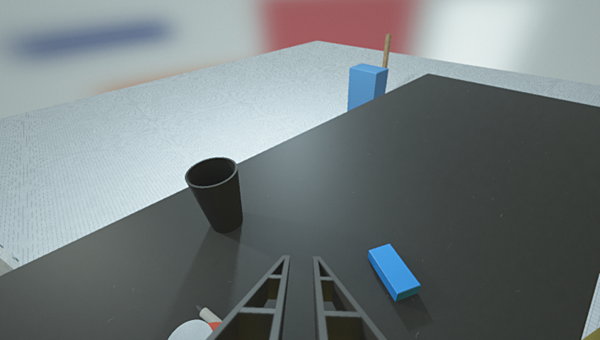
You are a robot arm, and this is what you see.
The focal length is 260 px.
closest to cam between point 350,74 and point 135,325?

Point 135,325

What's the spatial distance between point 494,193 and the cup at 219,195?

17.7 inches

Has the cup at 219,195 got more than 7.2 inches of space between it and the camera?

Yes

